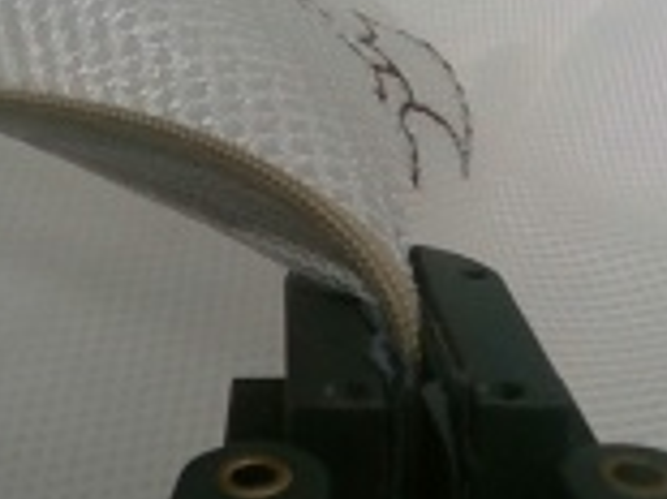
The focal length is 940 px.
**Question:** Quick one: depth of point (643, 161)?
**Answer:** 28.8 cm

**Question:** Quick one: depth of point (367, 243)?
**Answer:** 9.9 cm

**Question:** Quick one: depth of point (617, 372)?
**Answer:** 22.8 cm

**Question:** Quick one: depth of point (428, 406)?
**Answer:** 8.7 cm

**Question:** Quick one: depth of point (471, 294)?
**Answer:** 9.8 cm

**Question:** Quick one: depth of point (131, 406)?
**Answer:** 19.1 cm

